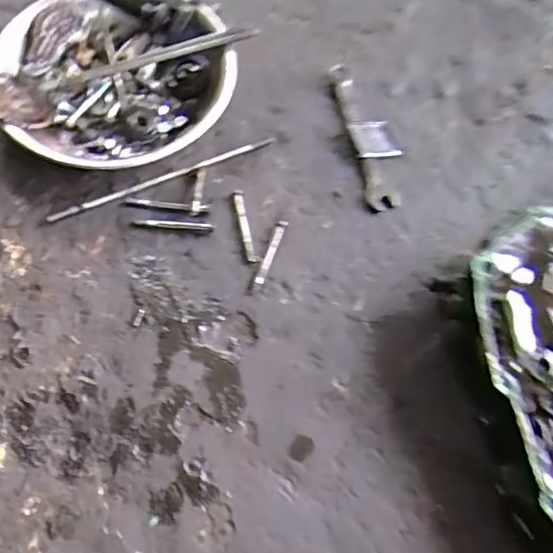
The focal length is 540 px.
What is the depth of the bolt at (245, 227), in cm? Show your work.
Endpoints: (235, 191), (253, 263)
Real size ≈ 6.1 cm
Size in the image = sqrt((253 - 235)^2 + (263 - 191)^2) = 74 px
Distance from the camera = focal length * real size / size in the image = 540 * 6.1 / 74 = 44.5 cm
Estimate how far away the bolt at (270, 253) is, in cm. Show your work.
Endpoints: (283, 220), (256, 285)
Real size ≈ 5.7 cm
Size in the image = sqrt((283 - 256)^2 + (285 - 220)^2) = 70 px
Distance from the camera = focal length * real size / size in the image = 540 * 5.7 / 70 = 44.0 cm
